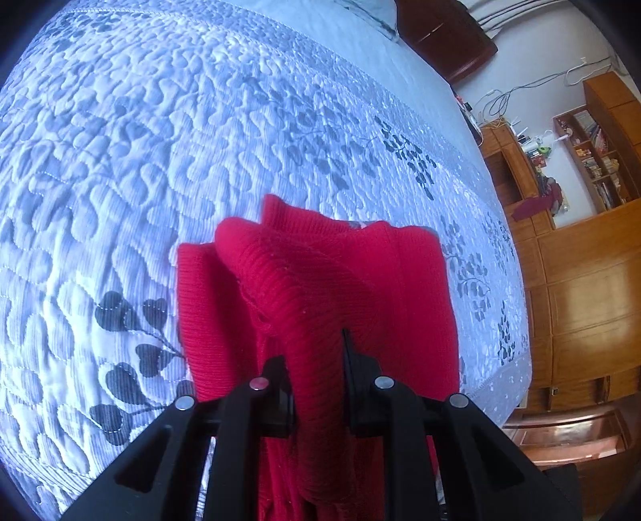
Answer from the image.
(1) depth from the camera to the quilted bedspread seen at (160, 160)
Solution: 134 mm
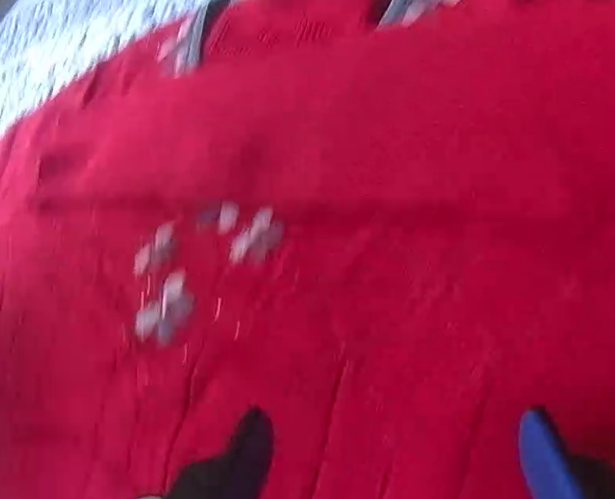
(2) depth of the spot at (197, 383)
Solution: 184 mm
